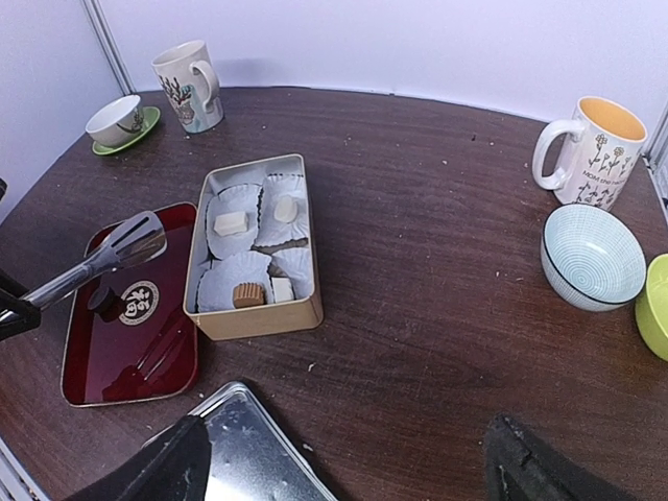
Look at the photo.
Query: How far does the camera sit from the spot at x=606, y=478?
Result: 18.7 cm.
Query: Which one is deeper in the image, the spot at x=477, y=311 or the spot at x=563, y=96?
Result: The spot at x=563, y=96.
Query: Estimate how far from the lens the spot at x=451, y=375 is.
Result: 26.8 cm.
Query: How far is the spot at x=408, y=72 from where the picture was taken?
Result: 53.8 cm.
